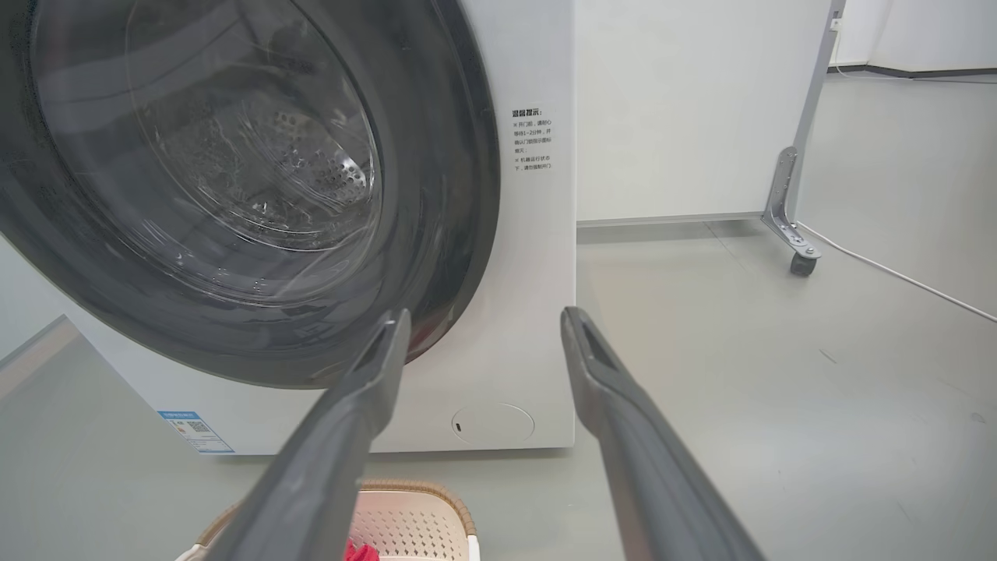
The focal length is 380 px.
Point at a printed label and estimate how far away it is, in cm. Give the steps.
Position in the image: (531, 118)
Edges: (512, 139), (553, 139)
Span in the image = 553 − 512 = 41 px
True span ≈ 3.4 cm
Depth = focal length × true span / span in the image = 380 × 3.4 / 41 = 31.5 cm
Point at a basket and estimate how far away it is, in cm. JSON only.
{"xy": [413, 523], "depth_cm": 42.0}
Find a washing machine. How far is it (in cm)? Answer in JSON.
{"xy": [289, 166], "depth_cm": 38.2}
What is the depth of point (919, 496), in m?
0.493
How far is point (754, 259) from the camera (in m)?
0.974
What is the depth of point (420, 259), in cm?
35.8
